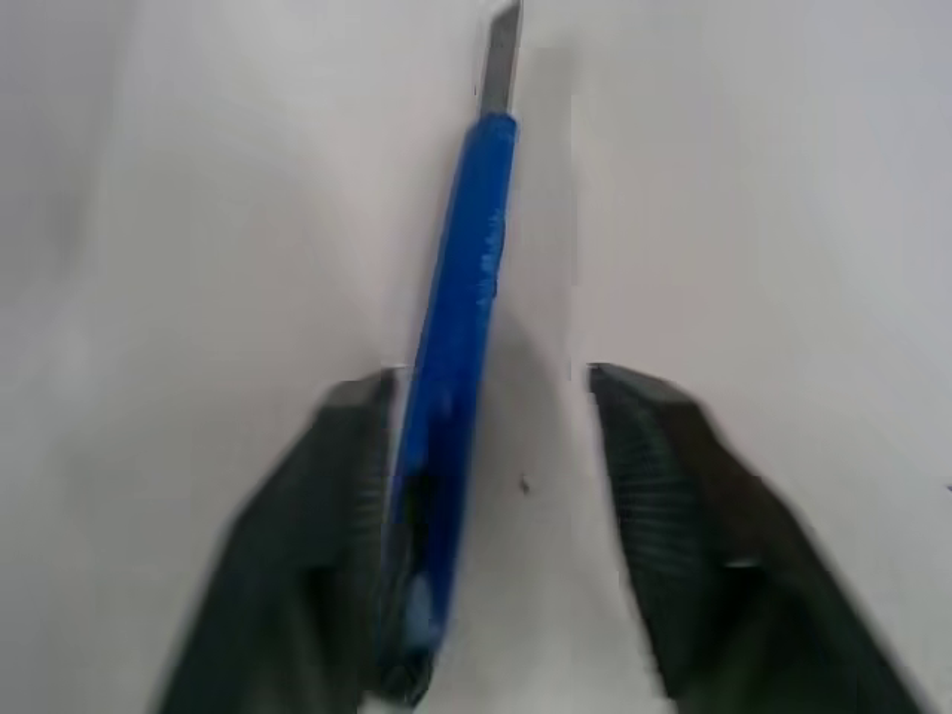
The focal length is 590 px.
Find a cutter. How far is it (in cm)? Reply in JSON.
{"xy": [463, 329], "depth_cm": 11.3}
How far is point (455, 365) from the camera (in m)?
0.107
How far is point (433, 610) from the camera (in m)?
0.090
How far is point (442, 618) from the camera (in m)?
0.092
